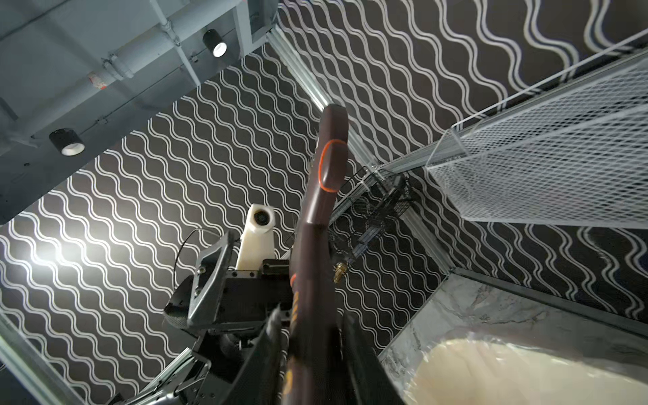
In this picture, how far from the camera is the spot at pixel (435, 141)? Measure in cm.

The spot at pixel (435, 141) sits about 49.2 centimeters away.

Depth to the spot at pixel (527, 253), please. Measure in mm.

504 millimeters, roughly.

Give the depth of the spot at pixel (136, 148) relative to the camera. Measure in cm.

I'd estimate 63.8 centimeters.

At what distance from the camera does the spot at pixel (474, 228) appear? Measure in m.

Around 0.596 meters.

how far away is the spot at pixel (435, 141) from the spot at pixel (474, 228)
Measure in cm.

Around 26.8 centimeters, point to point.

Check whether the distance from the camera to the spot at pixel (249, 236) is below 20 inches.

yes

